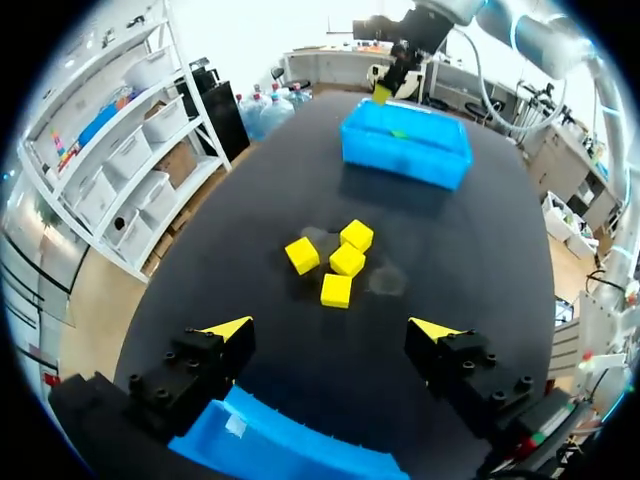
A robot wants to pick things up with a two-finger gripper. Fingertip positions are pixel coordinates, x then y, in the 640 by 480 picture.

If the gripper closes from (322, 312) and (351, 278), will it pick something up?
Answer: No

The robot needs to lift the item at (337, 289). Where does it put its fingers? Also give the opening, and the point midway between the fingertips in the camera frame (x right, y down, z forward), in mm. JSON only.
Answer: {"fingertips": [[315, 291], [358, 296]], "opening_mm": 51, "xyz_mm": [8, 58, 242]}

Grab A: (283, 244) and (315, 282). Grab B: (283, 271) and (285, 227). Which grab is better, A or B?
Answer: A

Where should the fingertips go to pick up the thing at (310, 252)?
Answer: [[286, 270], [320, 248]]

